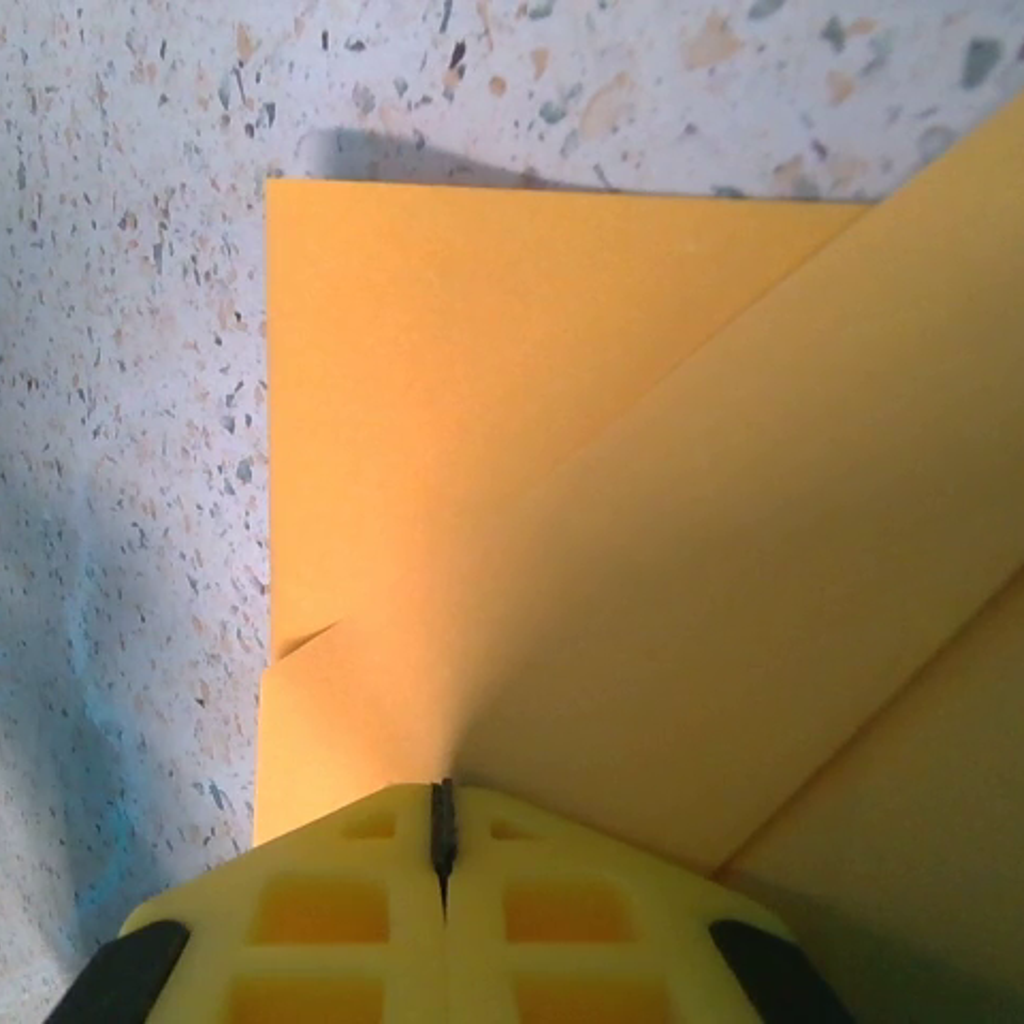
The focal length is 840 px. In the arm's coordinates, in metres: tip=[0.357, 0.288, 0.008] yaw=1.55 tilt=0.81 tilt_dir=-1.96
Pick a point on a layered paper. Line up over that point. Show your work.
Layered paper: at (604, 491)
Going straight down, the gripper lands at: (461, 823)
Gap right in the image ≈ 0.019 m
Gap up in the image ≈ 0.040 m
Image right, in the arm's axes = (cos(yaw), sin(yaw)) = (cos(1.55), sin(1.55)) = (0.021, 1.000)
Image up, in the arm's axes = (-sin(yaw), cos(yaw)) = (-1.000, 0.021)
Move = gap right · image right + gap up · image up = 0.019 · (0.021, 1.000) + 0.040 · (-1.000, 0.021) = (-0.040, 0.020) m
New position = tip + move = (0.357, 0.288) + (-0.040, 0.020) = (0.317, 0.308) m
Distance to move = √((-0.040)² + 0.020²) = 0.045 m
Lined up already (within 0.02 m)? 0.045 ≥ 0.02, so no
